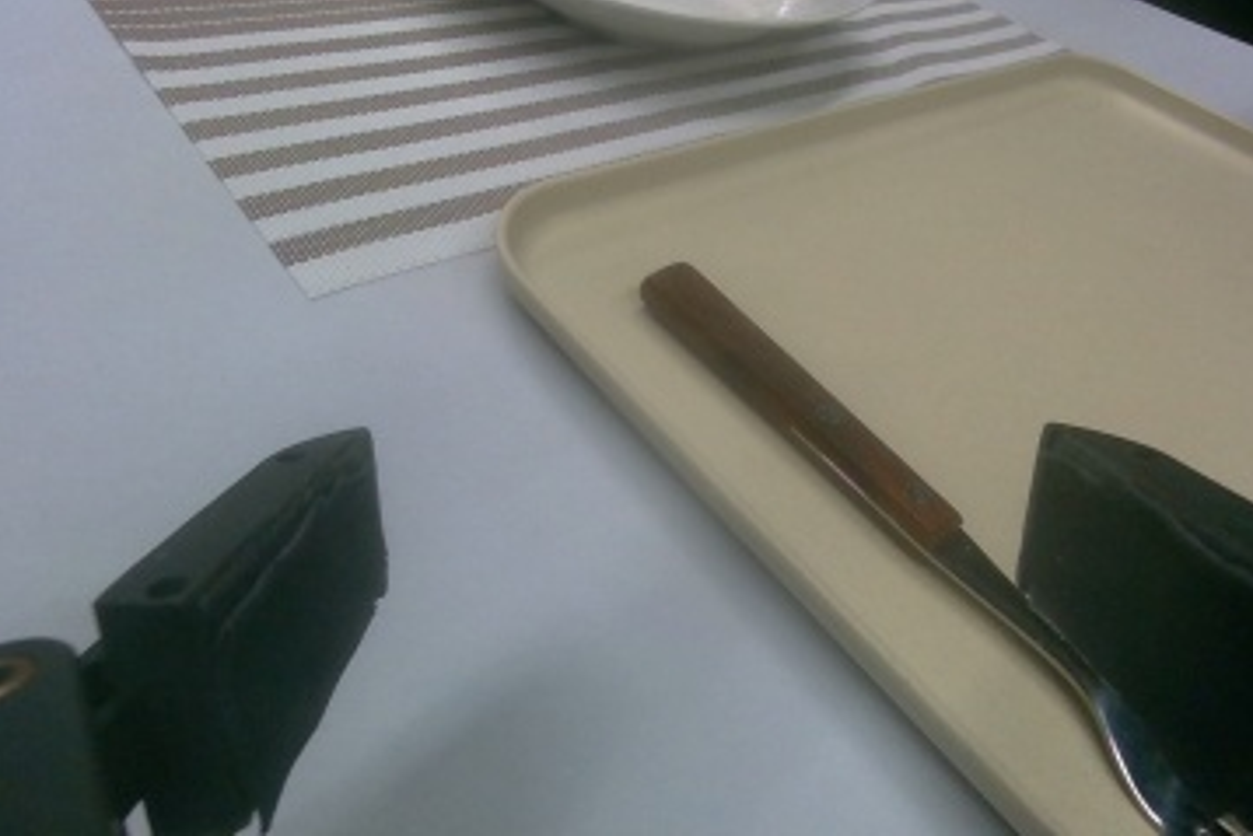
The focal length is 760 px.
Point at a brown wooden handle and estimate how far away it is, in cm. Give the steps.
Location: (694, 313)
Opposite edges: (653, 273), (943, 541)
Size in pixels = sqrt((943 - 653)**2 + (541 - 273)**2) = 395 px
Real size ~ 9.9 cm
Distance = focal length * real size / size in pixels = 760 * 9.9 / 395 = 19.0 cm
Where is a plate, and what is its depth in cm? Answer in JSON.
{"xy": [1027, 250], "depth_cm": 27.3}
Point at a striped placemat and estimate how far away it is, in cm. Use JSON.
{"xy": [376, 110], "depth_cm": 26.0}
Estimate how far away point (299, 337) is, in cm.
18.6
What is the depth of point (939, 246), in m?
0.263
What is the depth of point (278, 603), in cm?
6.9
